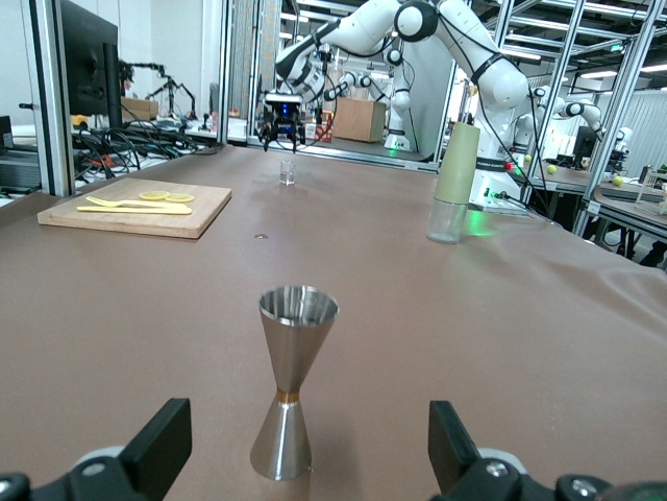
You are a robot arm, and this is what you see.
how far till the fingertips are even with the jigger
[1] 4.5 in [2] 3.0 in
[2] 3.0 in

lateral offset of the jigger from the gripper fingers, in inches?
0.7 in to the left

